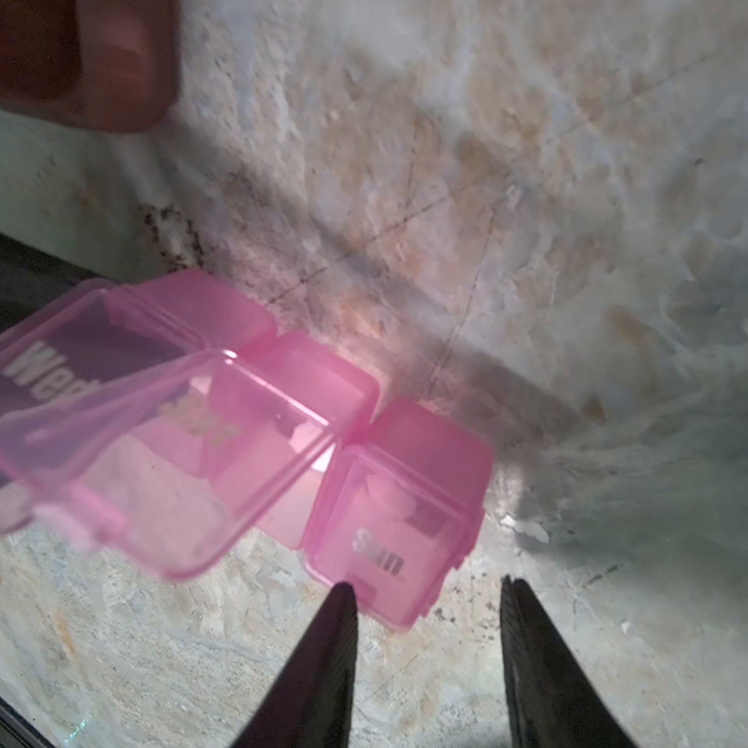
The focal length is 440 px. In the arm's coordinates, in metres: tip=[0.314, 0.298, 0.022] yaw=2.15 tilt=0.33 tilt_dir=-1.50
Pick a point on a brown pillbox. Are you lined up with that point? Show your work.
Brown pillbox: at (24, 42)
Where the gripper would land: (418, 606)
Offset right in the picture ~ -0.082 m
Offset up in the picture ~ 0.106 m
Picture right, in the arm's axes = (cos(yaw), sin(yaw)) = (cos(2.15), sin(2.15)) = (-0.547, 0.837)
Picture up, in the arm's axes = (-sin(yaw), cos(yaw)) = (-0.837, -0.547)
Move = offset right * picture right + offset up * picture up = -0.082 * (-0.547, 0.837) + 0.106 * (-0.837, -0.547) = (-0.044, -0.127) m
New position = tip + move = (0.314, 0.298) + (-0.044, -0.127) = (0.270, 0.171) m
Distance to move = sqrt((-0.044)**2 + (-0.127)**2) = 0.134 m
Lined up (within 0.02 m)? 0.134 >= 0.02, so no
